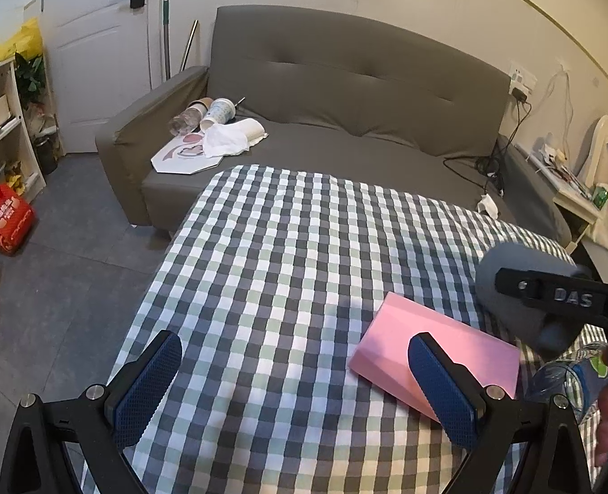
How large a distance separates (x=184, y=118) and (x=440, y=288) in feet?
2.76

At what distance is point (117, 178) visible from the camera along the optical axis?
0.60 meters

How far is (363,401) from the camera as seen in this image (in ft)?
0.49

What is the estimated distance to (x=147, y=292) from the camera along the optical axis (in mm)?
179

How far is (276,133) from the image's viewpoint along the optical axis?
2.733 feet

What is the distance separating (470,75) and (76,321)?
5.157 feet

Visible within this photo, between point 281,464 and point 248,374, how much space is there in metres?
0.06

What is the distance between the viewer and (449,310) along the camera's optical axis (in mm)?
208

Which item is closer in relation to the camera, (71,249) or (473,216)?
(473,216)

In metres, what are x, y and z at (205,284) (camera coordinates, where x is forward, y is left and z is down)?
(0.193, 0.072, 0.028)

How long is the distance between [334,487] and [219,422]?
3.03 inches

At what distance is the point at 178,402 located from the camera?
0.433 feet

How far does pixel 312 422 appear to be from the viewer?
13.7 cm

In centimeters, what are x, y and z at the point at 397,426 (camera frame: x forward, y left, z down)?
(13.9, -6.0, 11.2)

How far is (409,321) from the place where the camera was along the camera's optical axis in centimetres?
13.5

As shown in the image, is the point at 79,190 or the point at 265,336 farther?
the point at 79,190

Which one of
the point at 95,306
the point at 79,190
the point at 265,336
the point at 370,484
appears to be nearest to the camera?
the point at 370,484

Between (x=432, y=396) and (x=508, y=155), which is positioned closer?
(x=432, y=396)

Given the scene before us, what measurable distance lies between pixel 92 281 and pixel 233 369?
858 millimetres

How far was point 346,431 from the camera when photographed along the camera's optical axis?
5.35 inches

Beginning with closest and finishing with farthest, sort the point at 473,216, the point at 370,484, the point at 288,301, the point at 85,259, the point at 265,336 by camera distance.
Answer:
the point at 370,484 → the point at 265,336 → the point at 288,301 → the point at 473,216 → the point at 85,259

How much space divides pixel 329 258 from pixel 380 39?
907mm

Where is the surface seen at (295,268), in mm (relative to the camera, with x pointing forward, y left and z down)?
(216, 7, 17)
